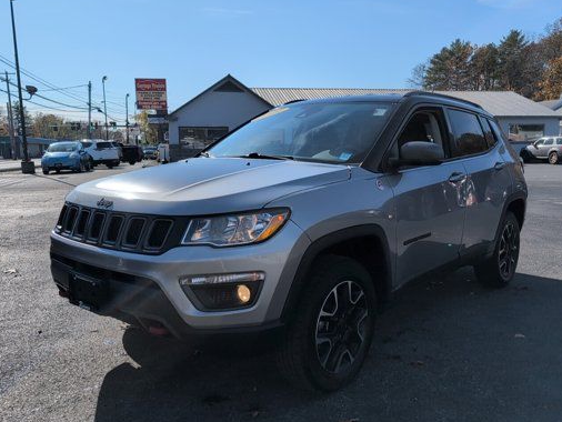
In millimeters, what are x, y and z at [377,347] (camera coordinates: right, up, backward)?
(721, -1020, -3995)

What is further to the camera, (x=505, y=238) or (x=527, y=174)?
(x=527, y=174)

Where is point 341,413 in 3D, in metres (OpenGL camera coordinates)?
(0.35, -1.16, -3.06)

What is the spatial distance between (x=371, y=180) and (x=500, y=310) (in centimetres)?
227

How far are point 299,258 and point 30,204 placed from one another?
11753mm

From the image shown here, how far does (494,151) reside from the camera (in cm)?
530

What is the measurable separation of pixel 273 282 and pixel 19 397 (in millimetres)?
1798

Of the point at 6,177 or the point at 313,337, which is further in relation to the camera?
the point at 6,177

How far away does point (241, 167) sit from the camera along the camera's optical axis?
351cm

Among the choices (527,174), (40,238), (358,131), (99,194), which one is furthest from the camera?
(527,174)

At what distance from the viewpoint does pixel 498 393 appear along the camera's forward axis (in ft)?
10.8

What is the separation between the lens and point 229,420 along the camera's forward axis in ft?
9.86

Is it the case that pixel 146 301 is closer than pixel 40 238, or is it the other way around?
pixel 146 301

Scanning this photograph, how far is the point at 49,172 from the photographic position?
94.2 feet

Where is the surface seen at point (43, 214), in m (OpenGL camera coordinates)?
(-4.81, -0.08, -11.03)

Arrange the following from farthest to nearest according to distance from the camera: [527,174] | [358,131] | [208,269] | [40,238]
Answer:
[527,174], [40,238], [358,131], [208,269]

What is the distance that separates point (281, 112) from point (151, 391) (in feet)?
8.38

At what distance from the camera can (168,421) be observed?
299 cm

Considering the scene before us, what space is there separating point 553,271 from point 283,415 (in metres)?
4.56

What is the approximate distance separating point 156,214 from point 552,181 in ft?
63.4

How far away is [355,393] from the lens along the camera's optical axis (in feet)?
10.8

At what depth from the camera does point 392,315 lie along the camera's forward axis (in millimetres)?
4683

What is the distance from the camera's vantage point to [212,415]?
3.05 m
